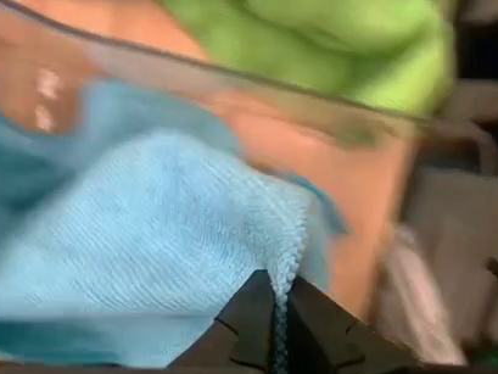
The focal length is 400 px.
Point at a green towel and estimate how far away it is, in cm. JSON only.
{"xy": [362, 50], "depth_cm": 21.3}
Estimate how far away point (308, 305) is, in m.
0.08
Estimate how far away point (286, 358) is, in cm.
8.9
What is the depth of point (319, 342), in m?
0.07
